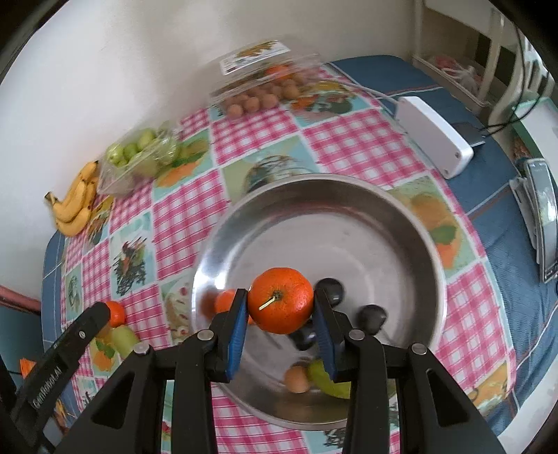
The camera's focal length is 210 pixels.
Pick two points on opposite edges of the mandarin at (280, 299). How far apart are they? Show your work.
Physical size ≈ 3.6 cm
Endpoints: (279, 334), (281, 267)
Apparent size = sqrt((281 - 279)^2 + (334 - 267)^2) = 67 px
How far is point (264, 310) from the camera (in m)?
0.102
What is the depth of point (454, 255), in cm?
16.3
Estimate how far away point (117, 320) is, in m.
0.216
